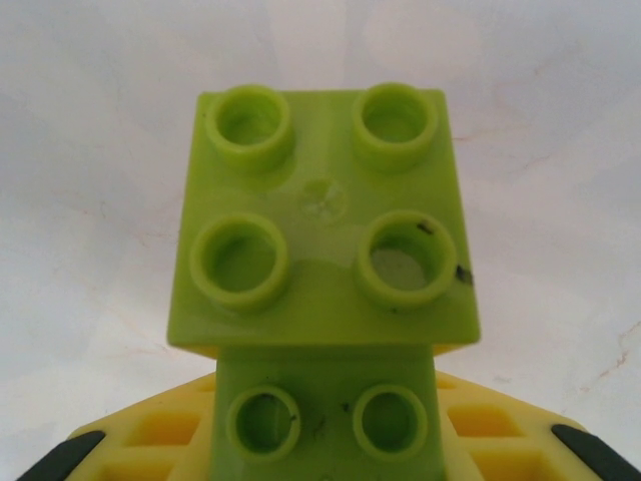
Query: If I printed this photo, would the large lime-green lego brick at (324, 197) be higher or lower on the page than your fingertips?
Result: Higher.
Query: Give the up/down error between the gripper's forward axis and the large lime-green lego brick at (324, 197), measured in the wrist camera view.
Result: Up 52 mm.
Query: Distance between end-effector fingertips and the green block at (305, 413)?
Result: 39 mm.
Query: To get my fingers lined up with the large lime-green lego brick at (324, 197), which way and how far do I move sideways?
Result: Left 1 mm.
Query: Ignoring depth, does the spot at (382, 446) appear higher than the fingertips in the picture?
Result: No.
